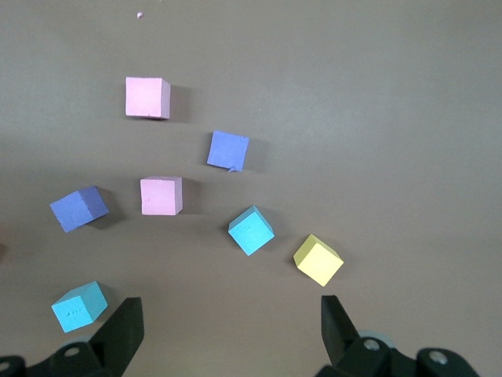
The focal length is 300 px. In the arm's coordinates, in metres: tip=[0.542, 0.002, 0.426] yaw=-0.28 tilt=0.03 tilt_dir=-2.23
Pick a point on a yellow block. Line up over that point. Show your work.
Yellow block: at (318, 259)
Going straight down, the gripper lands at: (247, 188)
Error right in the picture ~ 0.126 m
Error up in the picture ~ -0.122 m
Picture right, in the arm's axes = (cos(yaw), sin(yaw)) = (cos(-0.28), sin(-0.28)) = (0.961, -0.276)
Picture up, in the arm's axes = (-sin(yaw), cos(yaw)) = (0.276, 0.961)
Move = error right * picture right + error up * picture up = 0.126 * (0.961, -0.276) + (-0.122) * (0.276, 0.961) = (0.087, -0.152) m
Target = tip + move = (0.542, 0.002) + (0.087, -0.152) = (0.629, -0.150) m
Distance to move = sqrt(0.087**2 + (-0.152)**2) = 0.175 m
Lined up already (within 0.02 m)? 0.175 >= 0.02, so no
